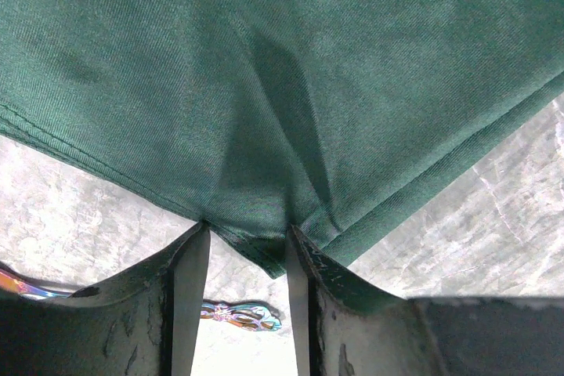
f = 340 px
The distance between the lens and the dark green soft cloth napkin @ column 278, row 113 is 12.0 cm.
The side offset from the fingertips to the dark green soft cloth napkin @ column 278, row 113 works out to 1.2 cm right.
